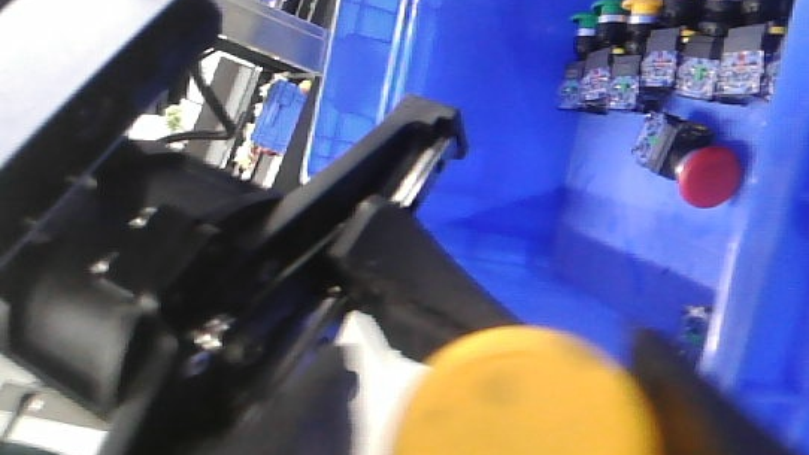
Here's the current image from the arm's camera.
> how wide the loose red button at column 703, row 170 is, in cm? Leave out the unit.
3.9
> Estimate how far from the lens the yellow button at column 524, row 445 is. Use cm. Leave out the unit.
9.9
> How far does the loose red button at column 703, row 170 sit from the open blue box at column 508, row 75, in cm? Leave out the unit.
21.3
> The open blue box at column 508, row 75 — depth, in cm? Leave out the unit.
59.5
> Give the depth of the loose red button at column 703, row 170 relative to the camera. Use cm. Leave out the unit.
42.9
